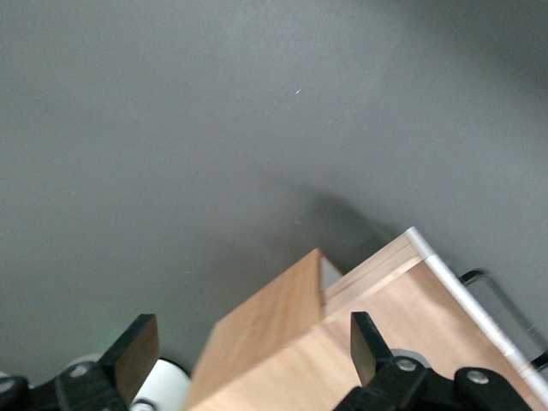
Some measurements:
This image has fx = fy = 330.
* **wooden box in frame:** 1.
